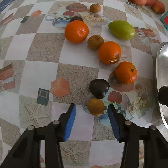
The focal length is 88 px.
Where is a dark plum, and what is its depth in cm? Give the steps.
Location: (99, 88)
Edge pixels: (89, 83), (107, 92)
Size in pixels = sqrt((107 - 89)**2 + (92 - 83)**2) = 20 px
Physical size ~ 2.7 cm
Distance from the camera = focal length * physical size / size in pixels = 88 * 2.7 / 20 = 11.9 cm
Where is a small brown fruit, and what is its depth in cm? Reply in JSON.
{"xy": [95, 107], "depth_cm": 11.5}
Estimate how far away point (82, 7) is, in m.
0.158
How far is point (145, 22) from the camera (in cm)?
18.9
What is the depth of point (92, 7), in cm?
14.3
